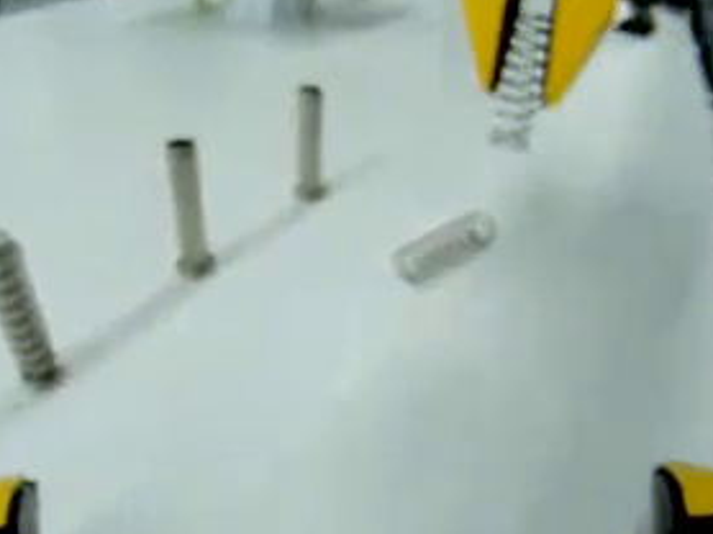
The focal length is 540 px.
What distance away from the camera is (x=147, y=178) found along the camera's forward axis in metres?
0.29

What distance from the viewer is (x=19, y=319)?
0.488 ft

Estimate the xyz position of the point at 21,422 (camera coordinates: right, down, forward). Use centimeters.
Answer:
(-11.1, 5.4, 15.2)

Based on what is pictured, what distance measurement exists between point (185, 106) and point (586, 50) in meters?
0.31

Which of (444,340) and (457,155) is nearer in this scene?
(444,340)

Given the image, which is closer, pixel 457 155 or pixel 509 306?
pixel 509 306

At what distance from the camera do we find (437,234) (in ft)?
0.77

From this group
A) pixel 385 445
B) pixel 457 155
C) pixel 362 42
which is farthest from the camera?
pixel 362 42

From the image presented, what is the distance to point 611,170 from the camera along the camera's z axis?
1.097 feet

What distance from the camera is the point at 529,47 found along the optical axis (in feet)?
0.58

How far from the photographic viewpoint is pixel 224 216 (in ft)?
0.86

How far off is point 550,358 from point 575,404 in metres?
0.02

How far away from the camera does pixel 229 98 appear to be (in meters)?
0.41

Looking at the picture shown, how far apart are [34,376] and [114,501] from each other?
58 millimetres

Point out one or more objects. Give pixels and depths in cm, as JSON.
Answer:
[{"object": "spring", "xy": [527, 73], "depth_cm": 18.3}]

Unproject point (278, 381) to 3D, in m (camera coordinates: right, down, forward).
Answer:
(-0.026, 0.039, 0.180)

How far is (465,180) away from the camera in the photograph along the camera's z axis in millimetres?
307

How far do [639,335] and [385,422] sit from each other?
0.379 ft
